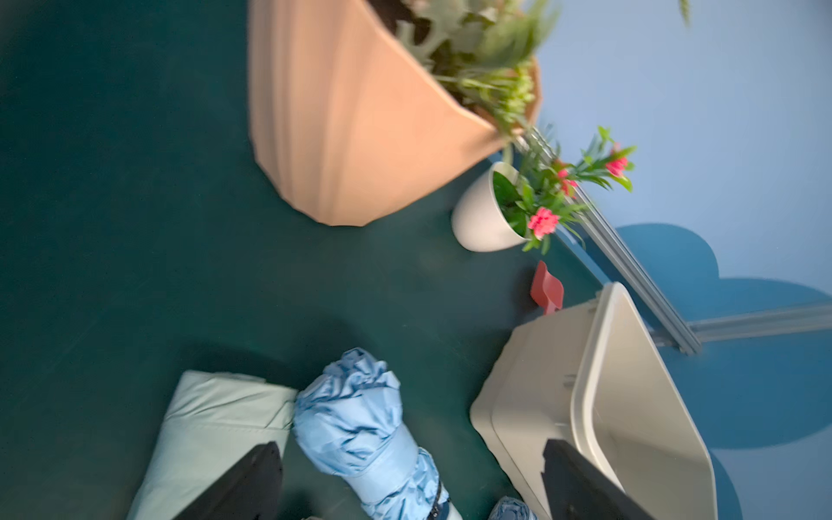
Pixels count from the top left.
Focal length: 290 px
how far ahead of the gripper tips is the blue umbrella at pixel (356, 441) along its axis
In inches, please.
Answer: It's 2.5 in.
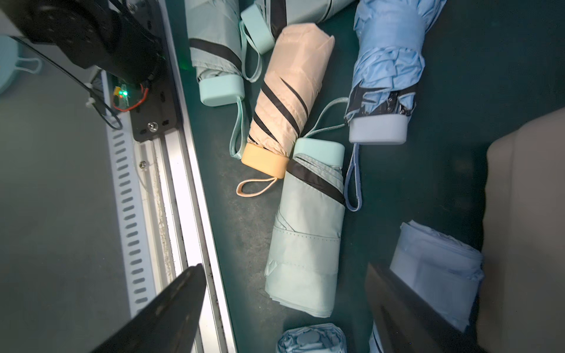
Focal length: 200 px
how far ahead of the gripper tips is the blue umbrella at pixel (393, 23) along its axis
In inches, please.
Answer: It's 6.6 in.
